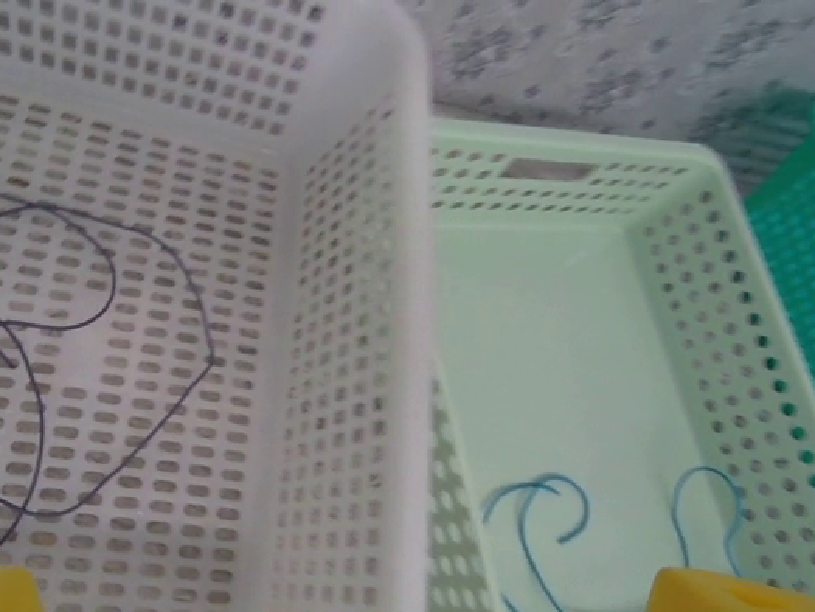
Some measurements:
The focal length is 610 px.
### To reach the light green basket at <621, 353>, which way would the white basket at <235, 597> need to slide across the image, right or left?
right

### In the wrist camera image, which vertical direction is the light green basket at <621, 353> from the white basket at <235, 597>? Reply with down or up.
up

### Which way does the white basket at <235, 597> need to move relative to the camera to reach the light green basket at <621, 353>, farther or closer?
farther

